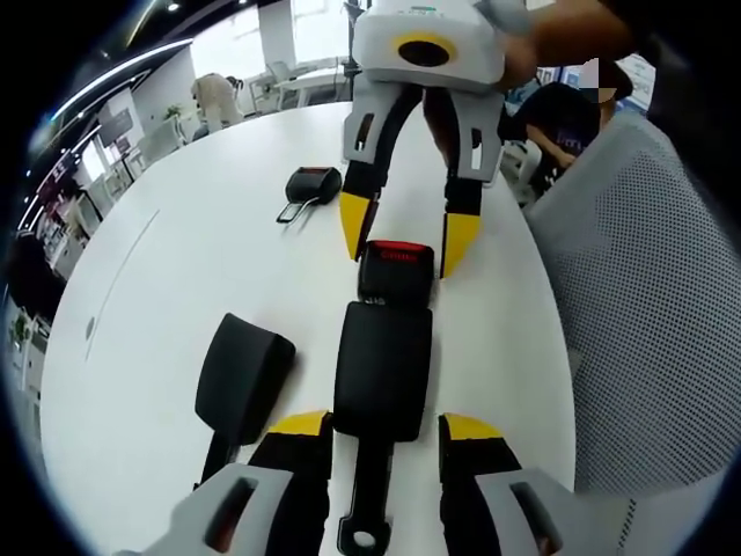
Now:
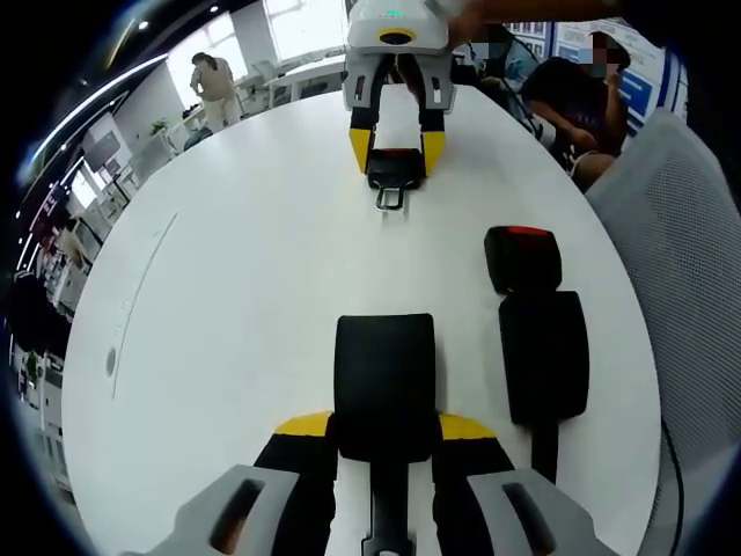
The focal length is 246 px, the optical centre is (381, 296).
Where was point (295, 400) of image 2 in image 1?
[197, 368]
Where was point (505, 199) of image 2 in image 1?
[415, 220]
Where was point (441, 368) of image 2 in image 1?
[295, 364]
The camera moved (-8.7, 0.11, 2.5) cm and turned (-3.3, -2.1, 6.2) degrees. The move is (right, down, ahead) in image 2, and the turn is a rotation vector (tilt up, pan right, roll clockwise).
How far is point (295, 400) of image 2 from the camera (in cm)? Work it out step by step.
Match in image 1: (197, 368)
Lens distortion: too large to triangulate
Depth by eye ≈ 14.1 cm
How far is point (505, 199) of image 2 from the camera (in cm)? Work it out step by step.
Match in image 1: (415, 220)
Lens distortion: too large to triangulate
Depth by eye ≈ 20.3 cm
